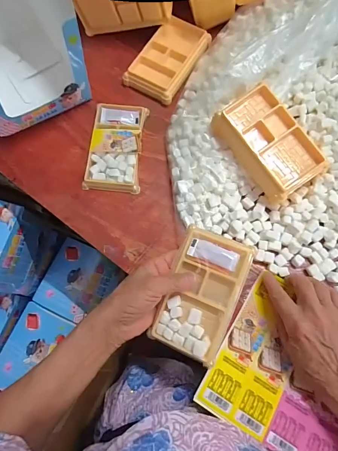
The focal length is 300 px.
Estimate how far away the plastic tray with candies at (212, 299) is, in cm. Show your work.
Edges: (222, 236), (178, 351)
Real size: about 13.7 cm
Apparent size = sqrt((222 - 178)^2 + (351 - 236)^2) = 123 px
Depth = focal length * real size / apparent size = 300 * 13.7 / 123 = 33.4 cm
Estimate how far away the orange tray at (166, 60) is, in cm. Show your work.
Edges: (190, 23), (143, 93)
Real size: about 13.0 cm
Apparent size = sqrt((190 - 143)^2 + (93 - 23)^2) = 84 px
Depth = focal length * real size / apparent size = 300 * 13.0 / 84 = 46.4 cm
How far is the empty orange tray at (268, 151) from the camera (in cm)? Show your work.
Edges: (233, 102), (302, 185)
Real size: about 14.0 cm
Apparent size = sqrt((302 - 233)^2 + (185 - 102)^2) = 108 px
Depth = focal length * real size / apparent size = 300 * 14.0 / 108 = 38.9 cm
